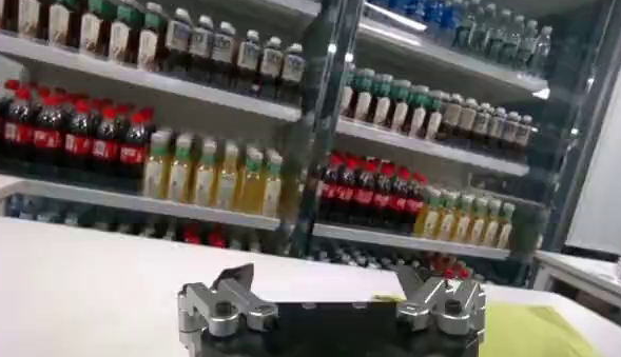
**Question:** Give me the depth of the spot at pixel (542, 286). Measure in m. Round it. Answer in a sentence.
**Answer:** The depth of the spot at pixel (542, 286) is 1.27 meters.

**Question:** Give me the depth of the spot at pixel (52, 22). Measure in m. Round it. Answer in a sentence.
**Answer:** The depth of the spot at pixel (52, 22) is 0.93 meters.

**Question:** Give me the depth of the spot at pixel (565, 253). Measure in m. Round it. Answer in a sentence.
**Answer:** The depth of the spot at pixel (565, 253) is 2.39 meters.

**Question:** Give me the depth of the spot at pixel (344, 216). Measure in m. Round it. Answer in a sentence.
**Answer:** The depth of the spot at pixel (344, 216) is 1.24 meters.

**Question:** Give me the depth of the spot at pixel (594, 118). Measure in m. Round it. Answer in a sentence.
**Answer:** The depth of the spot at pixel (594, 118) is 2.23 meters.

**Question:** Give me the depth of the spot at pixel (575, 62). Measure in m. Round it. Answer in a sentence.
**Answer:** The depth of the spot at pixel (575, 62) is 1.55 meters.

